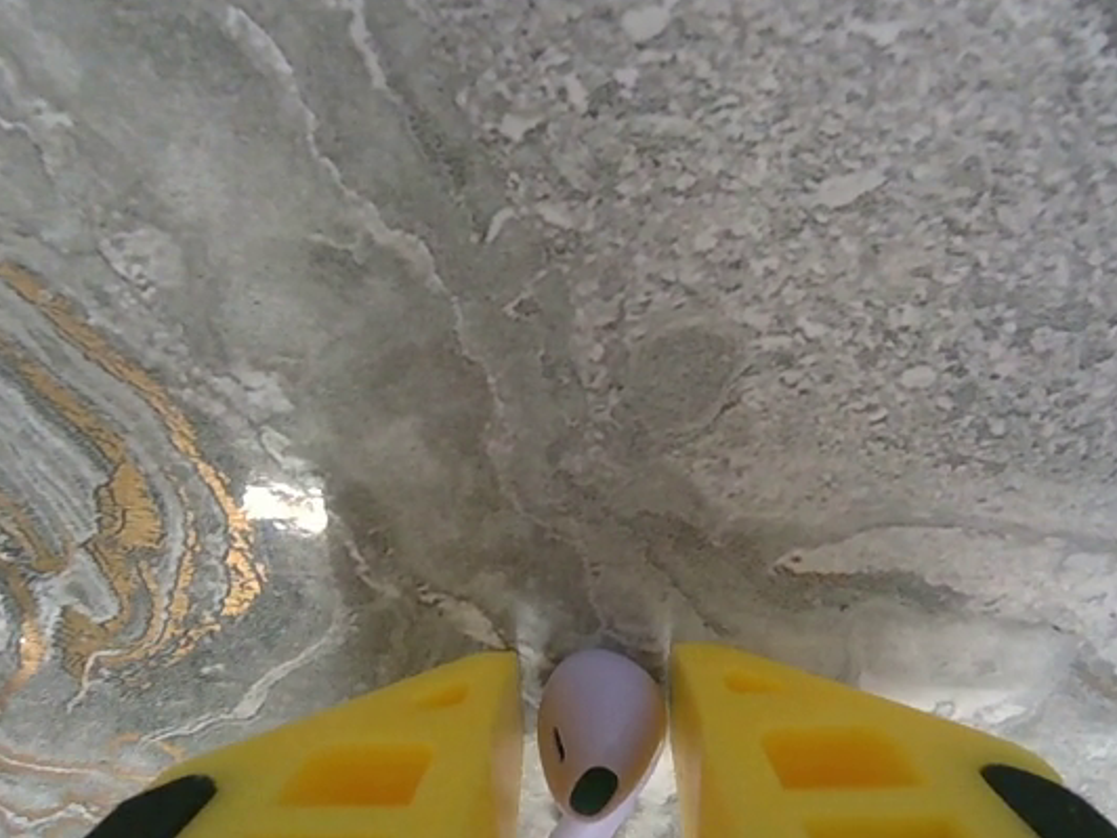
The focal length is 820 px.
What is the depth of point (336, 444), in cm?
8.1
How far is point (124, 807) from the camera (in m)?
0.06
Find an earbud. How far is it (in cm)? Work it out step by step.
Pixel: (605, 713)
Edges: (542, 760), (656, 760)
Span in the image = 656 - 542 = 114 px
Physical span: about 1.2 cm
Depth = focal length * physical span / span in the image = 820 * 1.2 / 114 = 8.6 cm
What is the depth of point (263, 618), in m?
0.09
